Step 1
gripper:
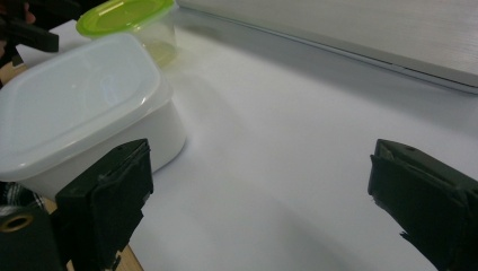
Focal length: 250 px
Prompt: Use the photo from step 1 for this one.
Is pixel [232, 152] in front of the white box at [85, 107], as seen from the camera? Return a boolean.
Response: false

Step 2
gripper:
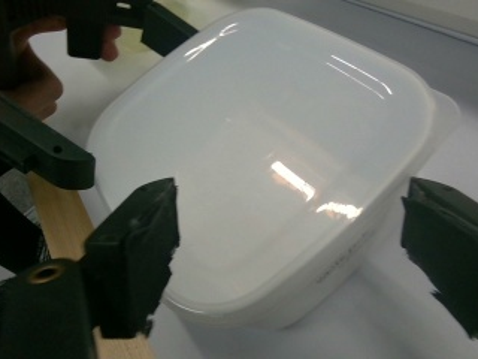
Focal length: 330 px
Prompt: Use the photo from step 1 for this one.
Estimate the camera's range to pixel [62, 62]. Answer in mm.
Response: 194

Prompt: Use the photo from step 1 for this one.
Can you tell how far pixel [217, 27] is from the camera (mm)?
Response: 324

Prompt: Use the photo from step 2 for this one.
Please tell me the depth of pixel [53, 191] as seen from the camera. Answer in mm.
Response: 276

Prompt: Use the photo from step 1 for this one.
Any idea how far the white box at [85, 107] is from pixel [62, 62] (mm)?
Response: 73

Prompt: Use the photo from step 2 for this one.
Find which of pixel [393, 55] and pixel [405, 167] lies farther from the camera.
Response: pixel [393, 55]

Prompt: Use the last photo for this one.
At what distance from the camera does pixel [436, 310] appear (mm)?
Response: 125

